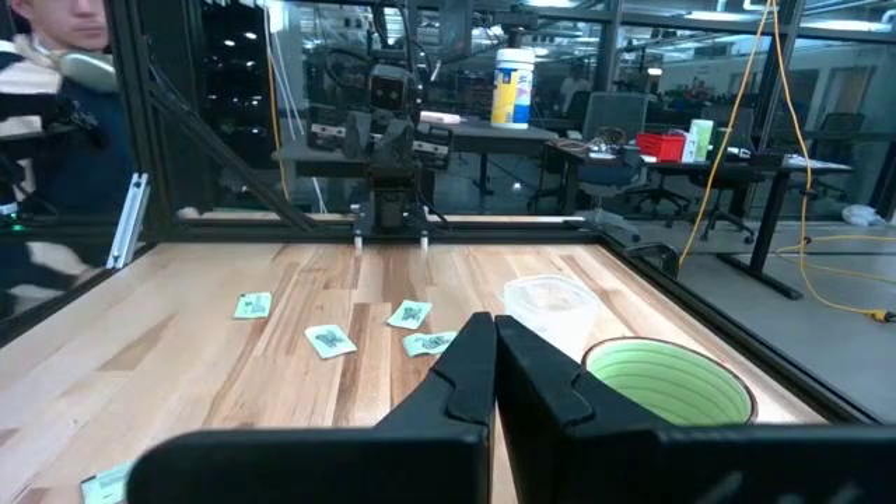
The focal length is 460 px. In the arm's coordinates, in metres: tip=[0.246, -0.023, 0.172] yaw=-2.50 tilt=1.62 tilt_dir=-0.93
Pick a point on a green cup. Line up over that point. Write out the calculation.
Green cup: at (669, 378)
Spot straight below the gripper: below the picture
Error right in the picture: about 0.120 m
Error up in the picture: about 0.137 m
Picture right, in the arm's axes = (cos(yaw), sin(yaw)) = (cos(-2.50), sin(-2.50)) = (-0.801, -0.598)
Picture up, in the arm's axes = (-sin(yaw), cos(yaw)) = (0.598, -0.801)
Move = error right * picture right + error up * picture up = 0.120 * (-0.801, -0.598) + 0.137 * (0.598, -0.801) = (-0.014, -0.181) m
Target = tip + move = (0.246, -0.023) + (-0.014, -0.181) = (0.232, -0.204) m
Length of the move = sqrt((-0.014)^2 + (-0.181)^2) = 0.182 m
Lined up to begin with (within 0.02 m)? 0.182 >= 0.02, so no
